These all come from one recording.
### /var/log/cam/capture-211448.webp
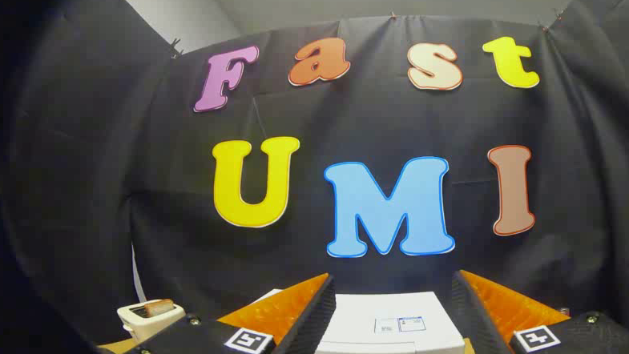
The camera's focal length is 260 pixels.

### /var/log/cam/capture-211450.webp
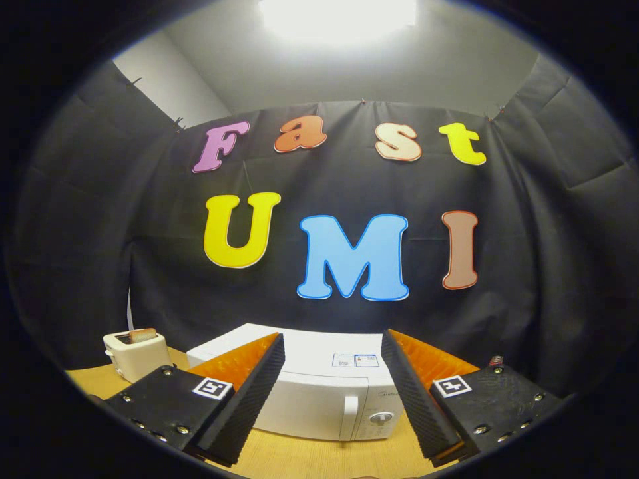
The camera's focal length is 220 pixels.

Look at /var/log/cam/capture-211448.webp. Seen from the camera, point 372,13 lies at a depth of 1793mm.
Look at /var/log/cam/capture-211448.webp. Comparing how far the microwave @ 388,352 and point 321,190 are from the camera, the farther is point 321,190.
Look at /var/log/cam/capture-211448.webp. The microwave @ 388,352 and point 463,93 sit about 790mm from each other.
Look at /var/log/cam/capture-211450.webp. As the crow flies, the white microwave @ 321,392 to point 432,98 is 2442mm.
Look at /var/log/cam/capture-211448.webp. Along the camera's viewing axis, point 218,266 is 730mm out.
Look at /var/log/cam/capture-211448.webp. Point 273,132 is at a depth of 793mm.
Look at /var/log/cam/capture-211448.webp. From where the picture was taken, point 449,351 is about 244mm away.
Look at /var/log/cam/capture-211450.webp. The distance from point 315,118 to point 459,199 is 697mm.
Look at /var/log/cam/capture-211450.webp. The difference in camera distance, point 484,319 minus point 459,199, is -114mm.
